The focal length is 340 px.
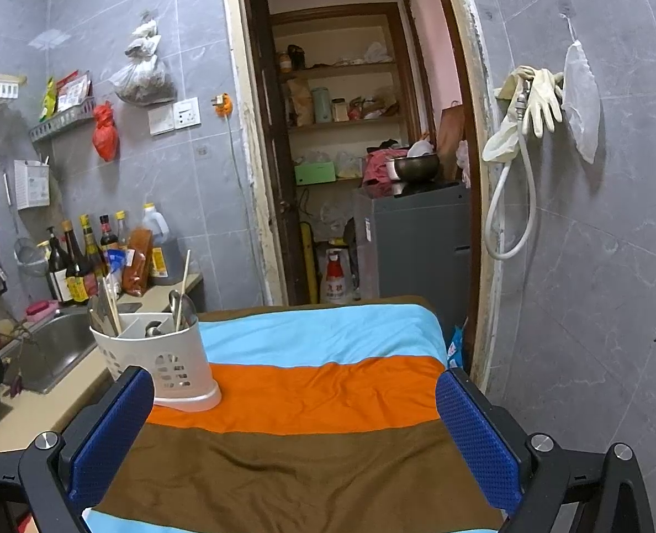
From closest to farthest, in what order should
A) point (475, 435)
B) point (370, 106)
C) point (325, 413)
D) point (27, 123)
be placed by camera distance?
point (475, 435) < point (325, 413) < point (27, 123) < point (370, 106)

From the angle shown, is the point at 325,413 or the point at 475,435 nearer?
the point at 475,435

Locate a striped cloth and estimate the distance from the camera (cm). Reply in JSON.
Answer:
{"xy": [294, 459], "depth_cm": 32.1}

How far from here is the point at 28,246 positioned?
77.5 cm

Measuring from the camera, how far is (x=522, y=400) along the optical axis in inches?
39.31

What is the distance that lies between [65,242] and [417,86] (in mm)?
2063

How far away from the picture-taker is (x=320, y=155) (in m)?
2.206

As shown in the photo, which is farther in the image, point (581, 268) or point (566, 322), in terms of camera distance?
point (566, 322)

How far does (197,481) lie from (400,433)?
0.234 m

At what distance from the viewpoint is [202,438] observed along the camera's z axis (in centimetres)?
35.8

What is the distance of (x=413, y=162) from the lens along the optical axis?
1416mm

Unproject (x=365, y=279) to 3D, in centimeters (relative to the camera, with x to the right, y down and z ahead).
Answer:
(18.9, 6.6, 171.1)

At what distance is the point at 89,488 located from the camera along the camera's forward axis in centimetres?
5.4

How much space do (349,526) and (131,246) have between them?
945 mm

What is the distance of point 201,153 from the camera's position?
916 mm

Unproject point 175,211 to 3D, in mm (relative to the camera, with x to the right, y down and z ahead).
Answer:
(-468, -174, 968)

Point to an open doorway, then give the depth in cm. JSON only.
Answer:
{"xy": [349, 150], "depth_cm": 219.4}

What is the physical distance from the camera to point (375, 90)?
6.799 ft

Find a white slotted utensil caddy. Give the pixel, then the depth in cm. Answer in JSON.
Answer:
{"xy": [159, 352], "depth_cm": 38.3}

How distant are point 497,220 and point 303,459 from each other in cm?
91.5
